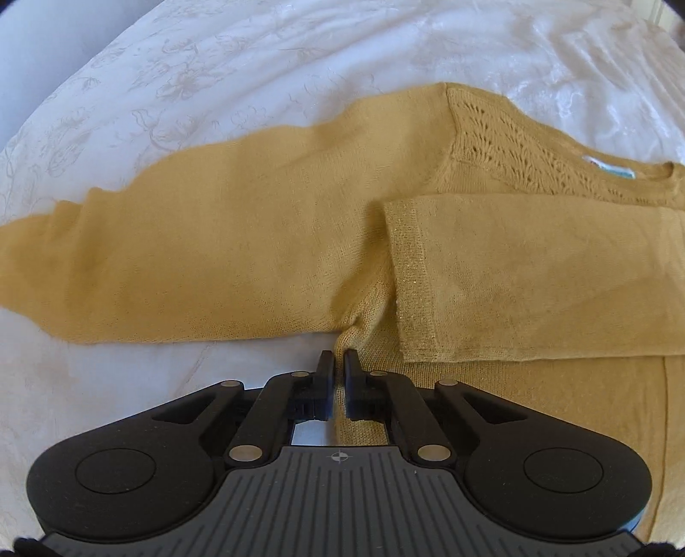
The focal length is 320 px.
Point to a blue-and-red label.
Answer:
[610,169]

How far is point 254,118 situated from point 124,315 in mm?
159

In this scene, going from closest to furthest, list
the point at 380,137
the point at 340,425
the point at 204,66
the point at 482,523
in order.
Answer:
the point at 482,523
the point at 340,425
the point at 380,137
the point at 204,66

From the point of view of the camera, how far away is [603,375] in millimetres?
121

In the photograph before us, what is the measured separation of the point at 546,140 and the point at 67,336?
0.355m

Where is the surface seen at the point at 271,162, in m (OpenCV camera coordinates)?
(-0.042, -0.076, 0.183)

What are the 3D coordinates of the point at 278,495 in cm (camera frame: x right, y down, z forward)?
(-1.1, 3.8, 4.9)

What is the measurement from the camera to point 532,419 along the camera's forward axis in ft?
0.216

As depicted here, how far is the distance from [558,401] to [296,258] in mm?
153

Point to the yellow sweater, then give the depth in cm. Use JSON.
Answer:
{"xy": [240, 257], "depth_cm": 16.0}

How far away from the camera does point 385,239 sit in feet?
0.528

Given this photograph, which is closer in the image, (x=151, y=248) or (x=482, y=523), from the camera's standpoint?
(x=482, y=523)

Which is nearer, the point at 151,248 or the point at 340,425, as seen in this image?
the point at 340,425

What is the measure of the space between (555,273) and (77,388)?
285 mm

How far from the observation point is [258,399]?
0.084m

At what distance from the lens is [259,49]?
25.2 centimetres

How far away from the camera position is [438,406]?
0.287 ft

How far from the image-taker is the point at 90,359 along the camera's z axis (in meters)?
0.144

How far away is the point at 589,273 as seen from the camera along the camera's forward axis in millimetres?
141
